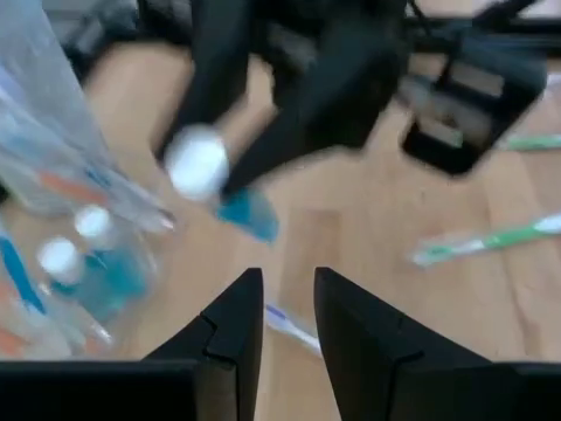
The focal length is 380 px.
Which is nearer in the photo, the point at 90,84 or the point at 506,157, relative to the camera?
the point at 506,157

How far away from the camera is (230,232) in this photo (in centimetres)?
35.2

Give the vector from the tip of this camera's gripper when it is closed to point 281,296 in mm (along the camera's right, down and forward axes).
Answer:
(-1, 51, 205)

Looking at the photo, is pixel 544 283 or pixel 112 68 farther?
pixel 112 68

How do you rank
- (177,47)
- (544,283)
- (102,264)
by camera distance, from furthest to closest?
(177,47) → (544,283) → (102,264)

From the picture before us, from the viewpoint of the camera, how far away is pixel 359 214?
0.37 m

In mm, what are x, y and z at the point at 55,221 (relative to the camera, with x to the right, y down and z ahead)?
(-222, 11, 356)

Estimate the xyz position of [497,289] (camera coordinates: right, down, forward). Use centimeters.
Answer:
(17.7, 6.5, 32.2)

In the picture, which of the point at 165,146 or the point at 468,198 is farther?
the point at 468,198

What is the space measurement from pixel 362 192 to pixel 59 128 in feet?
0.93

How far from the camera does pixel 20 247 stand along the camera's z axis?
337 millimetres

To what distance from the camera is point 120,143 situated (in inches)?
16.71

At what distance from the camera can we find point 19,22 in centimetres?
24.2

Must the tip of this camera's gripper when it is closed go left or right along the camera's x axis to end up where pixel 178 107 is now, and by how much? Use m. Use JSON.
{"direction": "left", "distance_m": 0.039}

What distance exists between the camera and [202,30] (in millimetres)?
147

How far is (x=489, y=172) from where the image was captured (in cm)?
40.1

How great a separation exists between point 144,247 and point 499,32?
1.814 ft

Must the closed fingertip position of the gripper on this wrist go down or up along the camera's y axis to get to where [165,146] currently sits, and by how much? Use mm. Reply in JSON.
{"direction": "up", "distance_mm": 43}

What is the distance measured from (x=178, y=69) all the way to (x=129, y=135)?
0.450 feet

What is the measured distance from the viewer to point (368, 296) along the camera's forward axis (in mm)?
87

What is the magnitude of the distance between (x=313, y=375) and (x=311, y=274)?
0.08 metres

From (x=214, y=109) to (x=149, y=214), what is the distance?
0.673ft

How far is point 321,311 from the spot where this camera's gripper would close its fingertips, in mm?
17

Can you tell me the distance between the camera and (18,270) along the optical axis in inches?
8.64

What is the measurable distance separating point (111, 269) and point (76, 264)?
35mm

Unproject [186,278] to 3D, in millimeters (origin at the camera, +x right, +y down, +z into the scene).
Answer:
(-82, 59, 322)

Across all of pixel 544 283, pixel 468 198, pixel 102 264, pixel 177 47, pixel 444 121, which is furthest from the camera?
pixel 177 47
